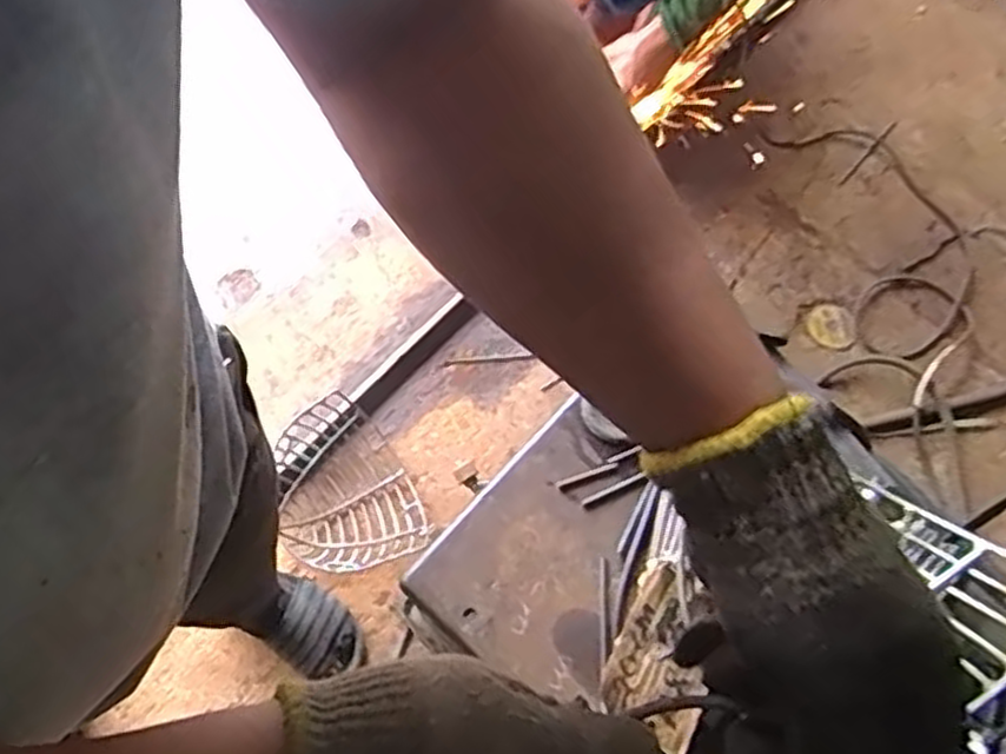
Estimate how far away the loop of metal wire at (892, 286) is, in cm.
131.4
